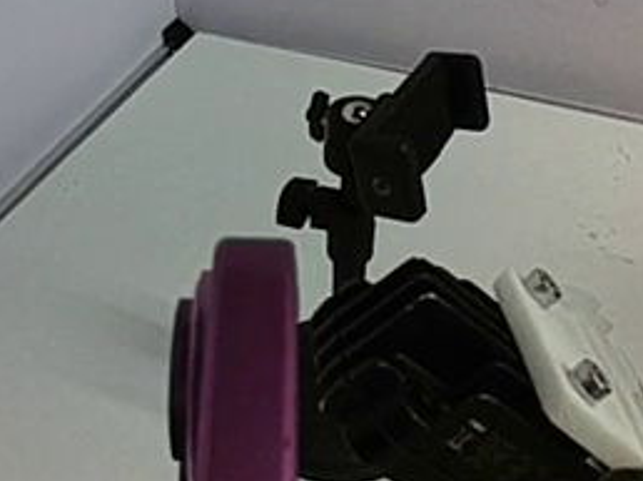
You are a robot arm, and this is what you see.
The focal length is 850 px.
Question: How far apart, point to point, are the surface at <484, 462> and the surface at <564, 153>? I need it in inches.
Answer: 22.3 inches

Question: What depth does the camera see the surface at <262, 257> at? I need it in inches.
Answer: 2.9 inches

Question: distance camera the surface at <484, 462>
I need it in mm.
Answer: 127 millimeters

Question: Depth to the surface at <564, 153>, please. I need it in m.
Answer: 0.658 meters

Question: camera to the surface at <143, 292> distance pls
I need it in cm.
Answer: 54.8 centimeters

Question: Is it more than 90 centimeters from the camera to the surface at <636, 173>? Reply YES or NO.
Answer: NO

